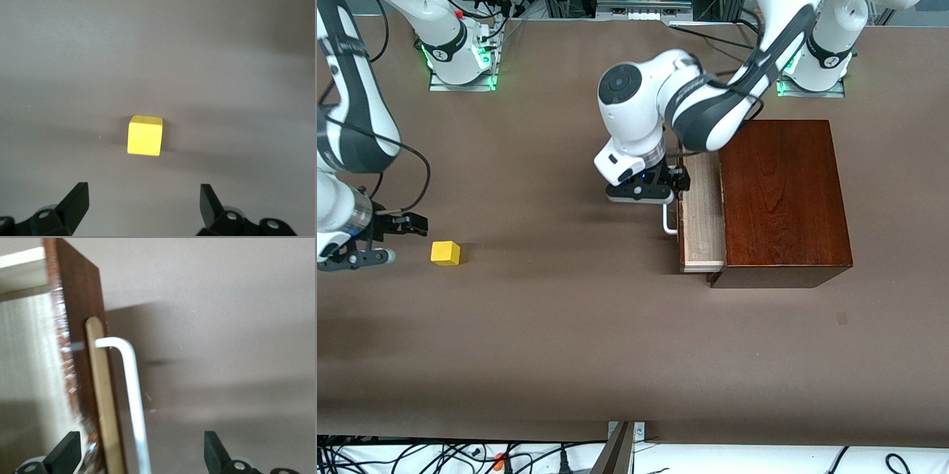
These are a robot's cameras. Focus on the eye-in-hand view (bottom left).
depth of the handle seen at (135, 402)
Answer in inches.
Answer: approximately 6.7 in
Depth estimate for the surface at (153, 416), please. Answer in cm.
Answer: approximately 34.1 cm
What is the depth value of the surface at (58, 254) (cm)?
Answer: approximately 14.6 cm
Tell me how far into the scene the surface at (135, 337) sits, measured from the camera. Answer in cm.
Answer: approximately 33.7 cm
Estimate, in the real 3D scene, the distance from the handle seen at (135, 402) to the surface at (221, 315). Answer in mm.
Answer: approximately 203 mm
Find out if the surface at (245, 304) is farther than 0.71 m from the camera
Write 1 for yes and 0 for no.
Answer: 0
